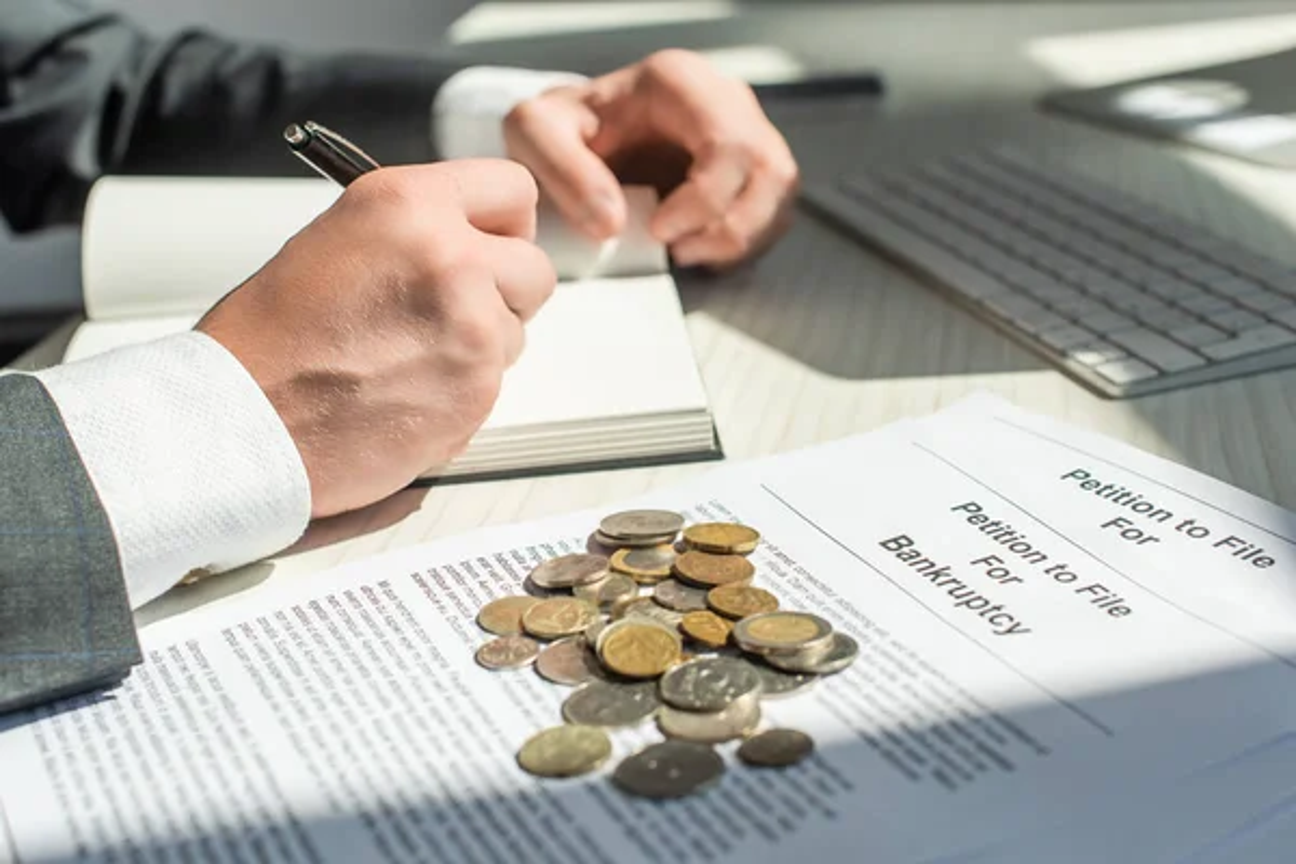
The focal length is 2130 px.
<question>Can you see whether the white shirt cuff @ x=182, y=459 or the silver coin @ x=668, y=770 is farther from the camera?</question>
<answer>white shirt cuff</answer>
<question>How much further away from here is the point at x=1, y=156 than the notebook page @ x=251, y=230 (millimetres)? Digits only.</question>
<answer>228</answer>
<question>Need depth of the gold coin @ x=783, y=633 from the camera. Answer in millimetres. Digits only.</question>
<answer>531</answer>
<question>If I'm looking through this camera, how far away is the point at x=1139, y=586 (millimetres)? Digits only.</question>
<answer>547</answer>
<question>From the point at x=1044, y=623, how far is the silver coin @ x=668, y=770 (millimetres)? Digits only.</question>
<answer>109</answer>
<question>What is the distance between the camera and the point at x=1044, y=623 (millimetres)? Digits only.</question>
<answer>536</answer>
